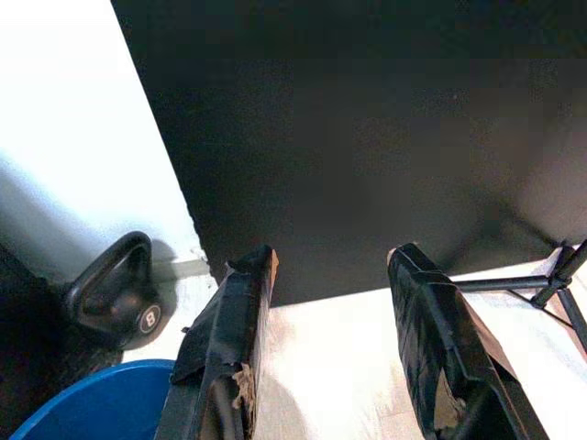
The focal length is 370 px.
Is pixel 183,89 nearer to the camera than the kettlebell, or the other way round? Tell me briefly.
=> Pixel 183,89 is nearer the lens.
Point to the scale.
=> I can't spot any scale.
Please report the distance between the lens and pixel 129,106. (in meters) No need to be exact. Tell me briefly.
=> Pixel 129,106 sits about 0.61 metres away.
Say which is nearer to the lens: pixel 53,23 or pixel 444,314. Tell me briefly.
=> Pixel 444,314 is nearer the lens.
